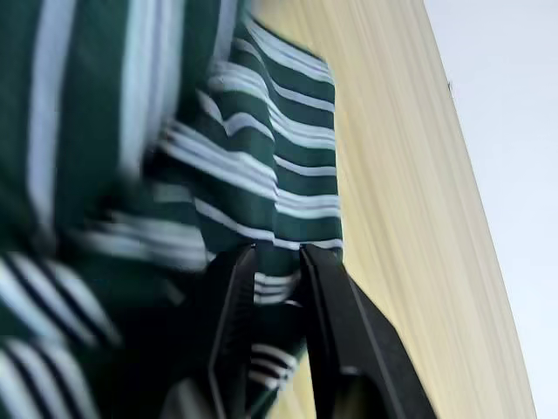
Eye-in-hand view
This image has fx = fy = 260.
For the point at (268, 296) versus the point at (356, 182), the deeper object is the point at (356, 182).
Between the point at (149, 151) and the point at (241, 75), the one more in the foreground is the point at (149, 151).
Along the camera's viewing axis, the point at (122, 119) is 7.1 centimeters out.
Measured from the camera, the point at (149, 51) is 8.0 centimeters away.
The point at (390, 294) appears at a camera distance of 17.6 centimeters.
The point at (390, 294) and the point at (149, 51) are 17.8 centimeters apart.
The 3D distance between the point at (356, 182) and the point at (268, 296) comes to 11.0 centimeters.
